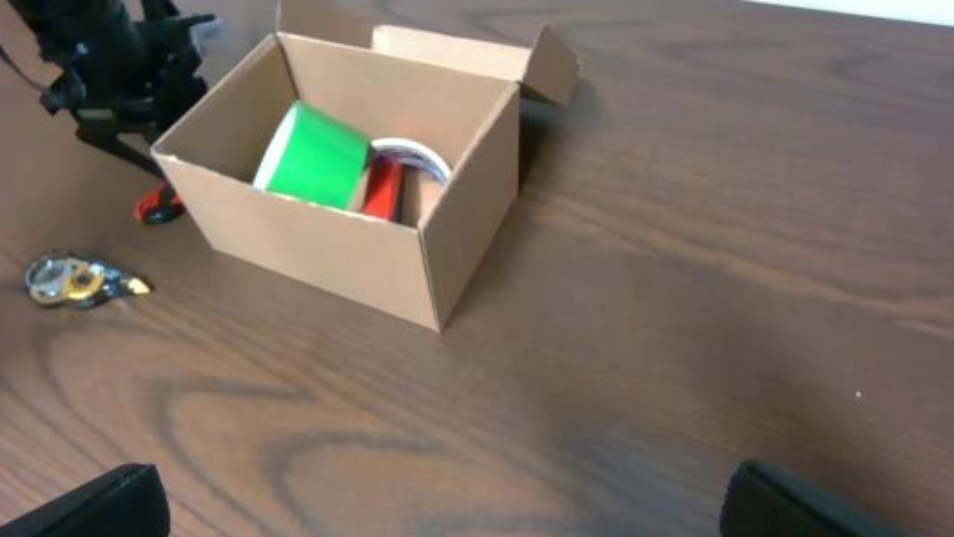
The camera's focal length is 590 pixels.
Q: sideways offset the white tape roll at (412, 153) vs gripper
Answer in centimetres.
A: For the white tape roll at (412, 153): 2.2 cm left.
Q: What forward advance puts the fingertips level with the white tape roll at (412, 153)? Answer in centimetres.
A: 33.6 cm ahead.
